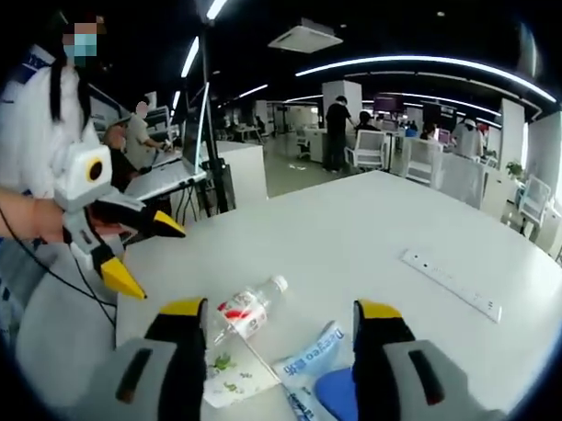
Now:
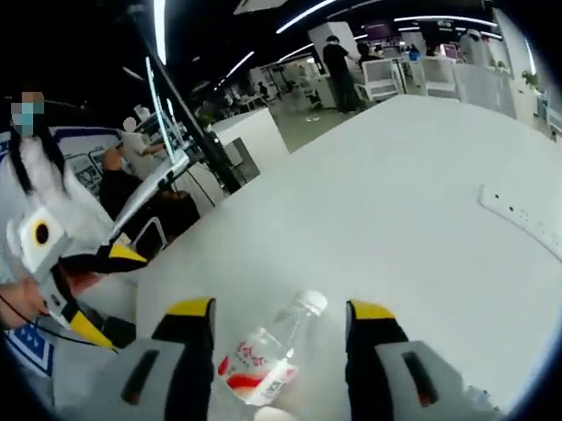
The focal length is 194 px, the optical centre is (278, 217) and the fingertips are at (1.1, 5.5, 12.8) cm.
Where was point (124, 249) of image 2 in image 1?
[167, 217]
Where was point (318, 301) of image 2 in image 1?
[283, 282]
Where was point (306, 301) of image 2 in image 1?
[277, 279]
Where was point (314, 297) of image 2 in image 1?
[282, 279]
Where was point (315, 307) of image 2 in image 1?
[281, 285]
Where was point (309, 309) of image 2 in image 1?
[278, 285]
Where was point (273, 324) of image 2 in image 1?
[257, 288]
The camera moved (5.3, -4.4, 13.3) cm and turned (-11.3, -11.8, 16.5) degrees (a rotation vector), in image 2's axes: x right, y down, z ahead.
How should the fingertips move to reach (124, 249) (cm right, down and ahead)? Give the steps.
Same point in image 1: (167, 217)
Lens distortion: too large to triangulate
Depth ≈ 16.1 cm
Right of the camera ≈ -16.9 cm
Down from the camera ≈ 3.6 cm
From the fingertips = (right, down, depth) - fingertips = (-16.9, 3.6, 16.1) - (1.1, 5.5, 12.8) = (-18.0, -1.9, 3.3) cm
Between the fingers? no
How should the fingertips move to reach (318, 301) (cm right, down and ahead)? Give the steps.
Same point in image 1: (283, 282)
Lens distortion: small
With the camera's turn undone = (283, 282) rotated by (11.3, 11.8, -16.5) degrees = (335, 234)
Parallax in y = 234 - 301 = -67 px
Pixels from centre = 234 - 217 = 17 px
Depth = (focal length * move down - pixels from centre * move ahead) / parallax = (194 * (-4.4) - 17 * 13.3) / (-67) = (-853.6 - 226.1) / (-67) = -1079.7 / (-67) = 16.1 cm
Right of the camera ≈ 3.7 cm
Down from the camera ≈ 7.7 cm
From the fingertips = (right, down, depth) - fingertips = (3.7, 7.7, 16.1) - (1.1, 5.5, 12.8) = (2.6, 2.2, 3.3) cm
Between the fingers? no
